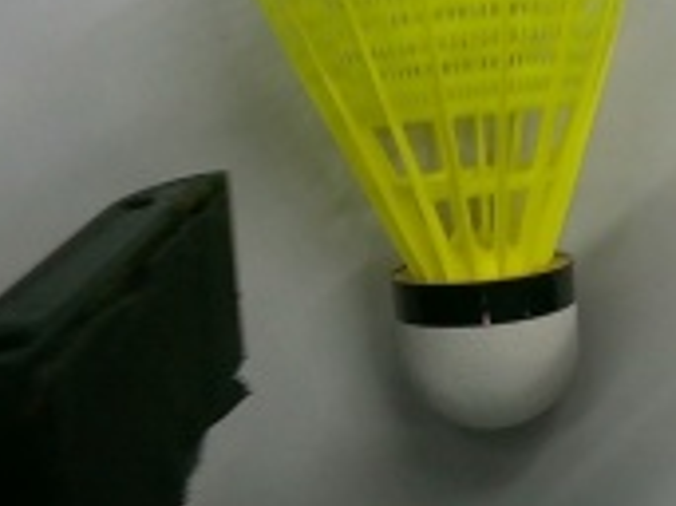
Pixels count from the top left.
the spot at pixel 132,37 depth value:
152 mm.
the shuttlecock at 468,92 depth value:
107 mm.
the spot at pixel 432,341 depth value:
119 mm.
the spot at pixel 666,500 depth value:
136 mm.
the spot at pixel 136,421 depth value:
79 mm.
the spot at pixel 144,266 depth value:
83 mm.
